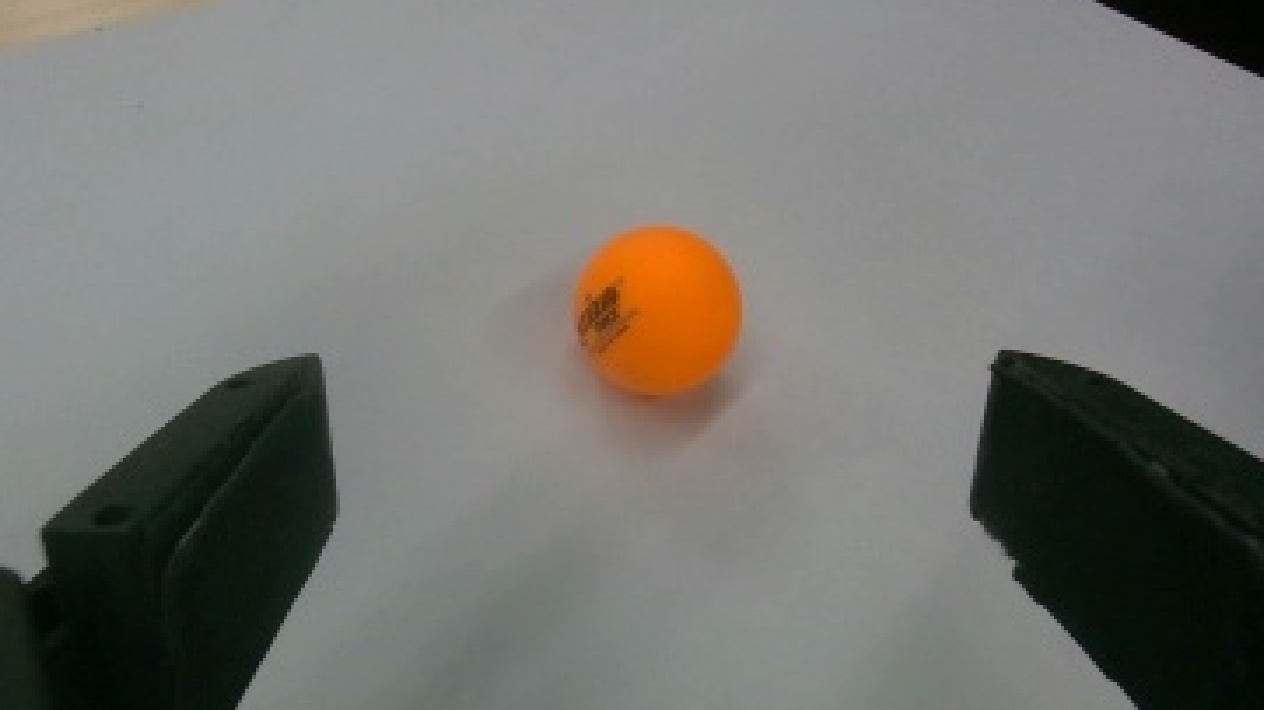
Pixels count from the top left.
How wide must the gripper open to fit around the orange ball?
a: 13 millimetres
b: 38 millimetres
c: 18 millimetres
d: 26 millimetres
b
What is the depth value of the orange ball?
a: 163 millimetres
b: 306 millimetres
a
